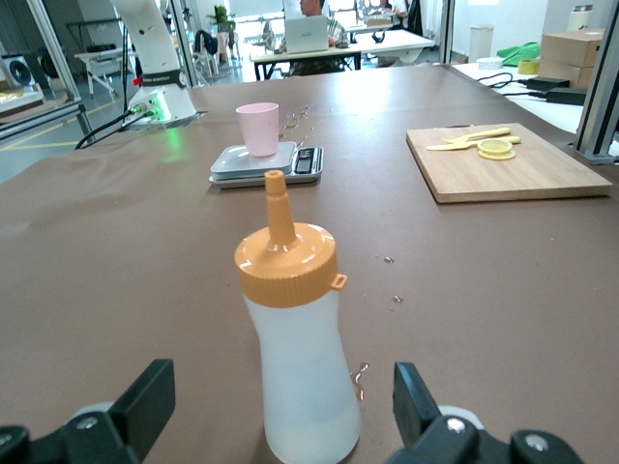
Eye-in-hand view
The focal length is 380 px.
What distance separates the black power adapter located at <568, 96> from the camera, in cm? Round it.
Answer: approximately 96 cm
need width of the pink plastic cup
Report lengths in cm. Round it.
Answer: approximately 6 cm
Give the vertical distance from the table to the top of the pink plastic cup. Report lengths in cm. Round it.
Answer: approximately 12 cm
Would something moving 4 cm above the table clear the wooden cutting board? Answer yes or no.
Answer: yes
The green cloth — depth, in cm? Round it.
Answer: approximately 149 cm
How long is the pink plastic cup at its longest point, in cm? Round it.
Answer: approximately 10 cm
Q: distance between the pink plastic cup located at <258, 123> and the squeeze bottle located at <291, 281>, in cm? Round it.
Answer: approximately 52 cm
